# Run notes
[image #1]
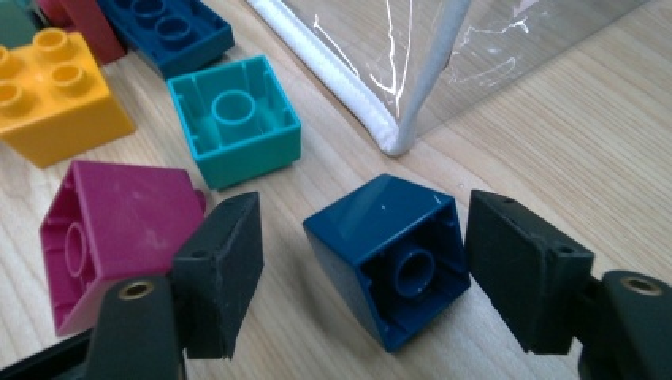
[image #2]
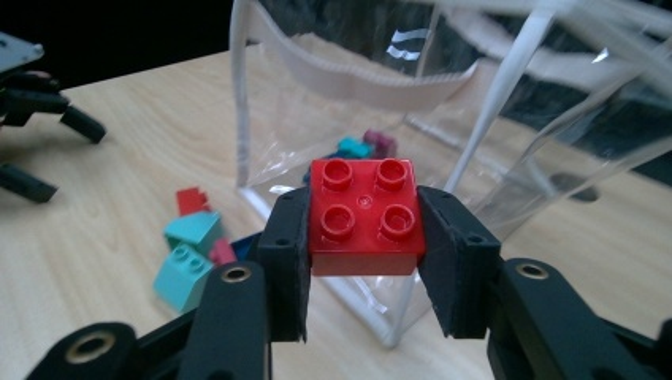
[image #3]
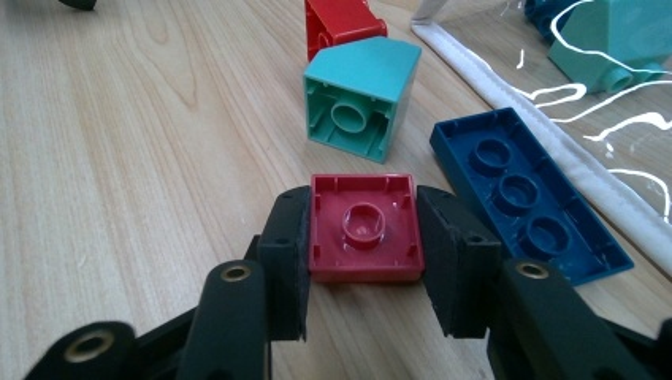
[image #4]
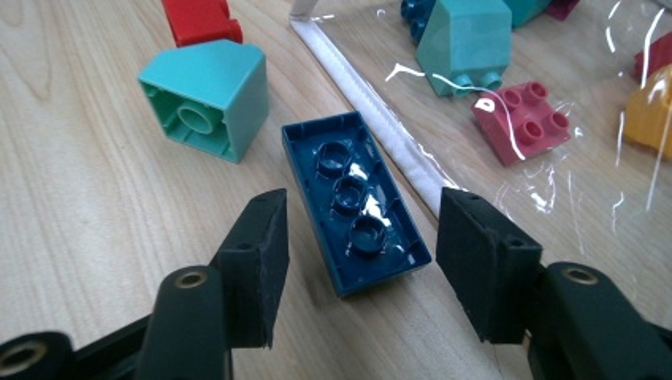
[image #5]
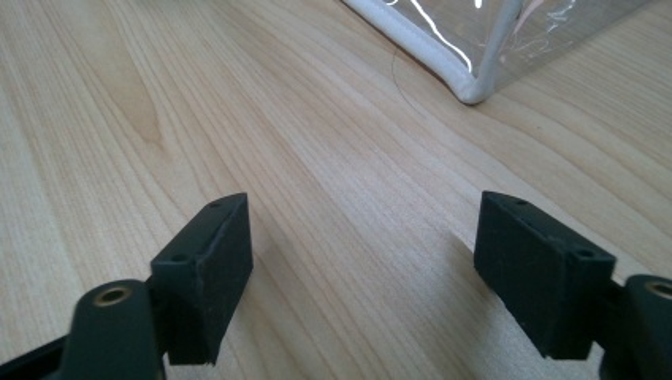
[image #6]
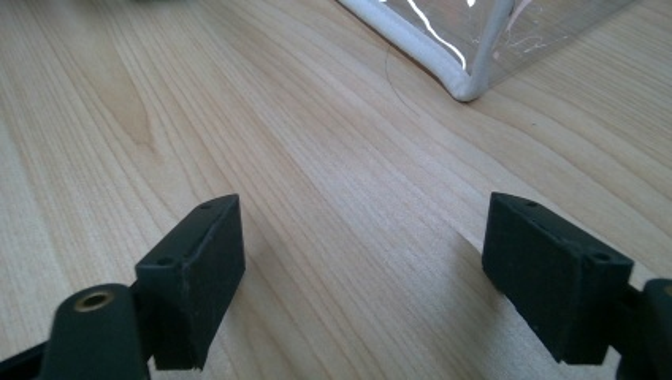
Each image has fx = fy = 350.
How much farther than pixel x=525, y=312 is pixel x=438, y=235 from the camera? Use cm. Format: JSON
{"value_cm": 3}

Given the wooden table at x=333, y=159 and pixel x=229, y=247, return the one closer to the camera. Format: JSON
{"value": "pixel x=229, y=247"}

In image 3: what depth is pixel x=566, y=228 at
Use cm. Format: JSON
{"value_cm": 10}

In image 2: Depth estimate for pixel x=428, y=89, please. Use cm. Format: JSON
{"value_cm": 18}

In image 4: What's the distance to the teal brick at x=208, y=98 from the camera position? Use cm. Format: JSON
{"value_cm": 11}

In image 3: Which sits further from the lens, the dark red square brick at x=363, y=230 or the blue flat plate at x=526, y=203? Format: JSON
{"value": "blue flat plate"}

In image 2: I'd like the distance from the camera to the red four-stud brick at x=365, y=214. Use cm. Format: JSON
{"value_cm": 10}

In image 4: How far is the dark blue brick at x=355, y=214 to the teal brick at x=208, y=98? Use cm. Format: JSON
{"value_cm": 6}

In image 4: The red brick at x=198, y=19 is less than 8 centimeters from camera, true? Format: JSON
{"value": false}

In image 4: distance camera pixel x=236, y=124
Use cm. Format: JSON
{"value_cm": 12}

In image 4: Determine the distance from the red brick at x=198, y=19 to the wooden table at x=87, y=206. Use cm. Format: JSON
{"value_cm": 8}

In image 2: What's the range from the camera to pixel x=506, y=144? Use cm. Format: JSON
{"value_cm": 43}

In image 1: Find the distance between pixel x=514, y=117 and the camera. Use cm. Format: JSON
{"value_cm": 14}

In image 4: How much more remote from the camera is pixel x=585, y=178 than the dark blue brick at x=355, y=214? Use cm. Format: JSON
{"value_cm": 3}

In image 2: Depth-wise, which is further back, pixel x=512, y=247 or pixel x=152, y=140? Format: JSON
{"value": "pixel x=152, y=140"}

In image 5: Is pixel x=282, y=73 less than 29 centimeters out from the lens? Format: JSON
{"value": true}

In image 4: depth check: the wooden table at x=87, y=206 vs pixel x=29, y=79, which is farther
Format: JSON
{"value": "pixel x=29, y=79"}

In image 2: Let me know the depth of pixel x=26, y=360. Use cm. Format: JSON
{"value_cm": 21}

